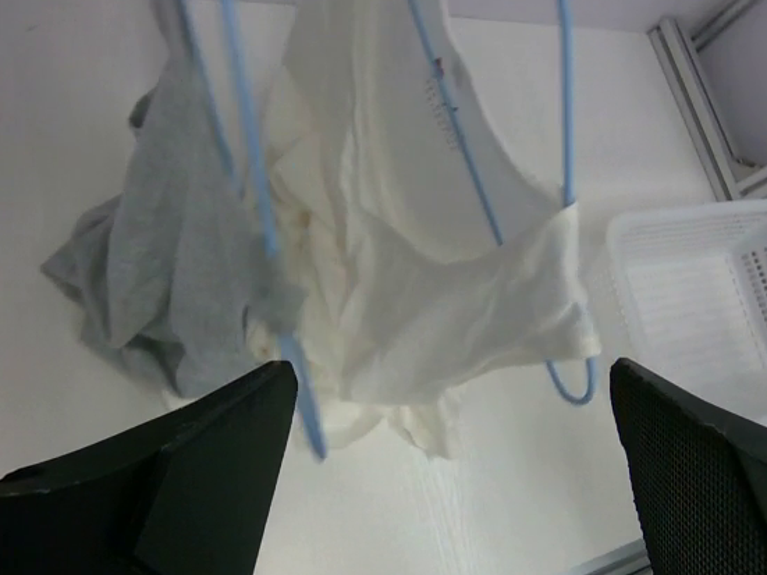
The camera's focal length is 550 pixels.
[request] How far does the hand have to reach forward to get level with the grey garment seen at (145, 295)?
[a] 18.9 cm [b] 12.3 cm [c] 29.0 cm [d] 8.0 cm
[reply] [a]
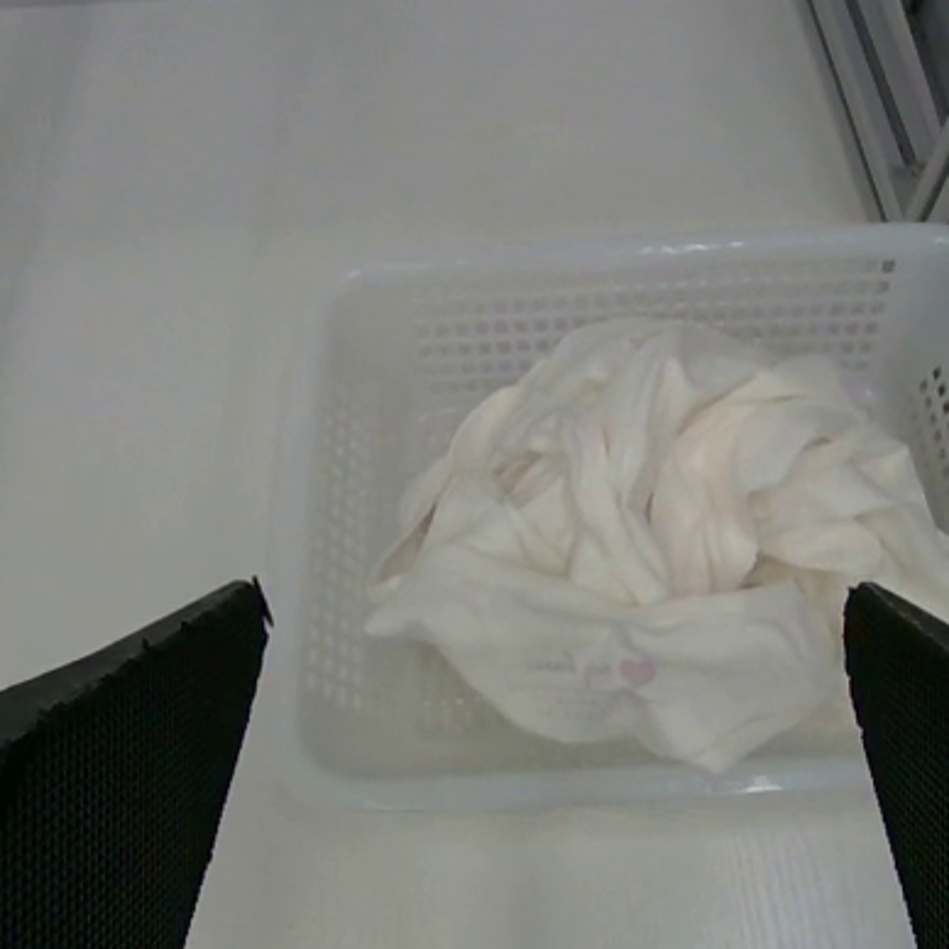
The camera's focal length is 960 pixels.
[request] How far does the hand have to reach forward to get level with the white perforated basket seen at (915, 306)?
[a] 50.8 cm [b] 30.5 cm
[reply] [b]
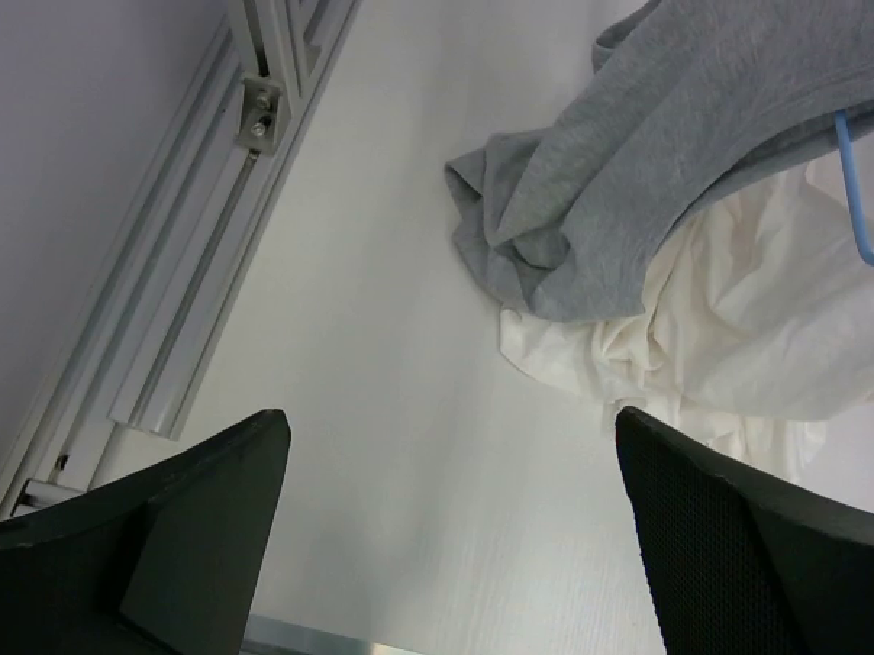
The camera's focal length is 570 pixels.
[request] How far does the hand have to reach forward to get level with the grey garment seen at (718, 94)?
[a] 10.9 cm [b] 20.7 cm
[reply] [b]
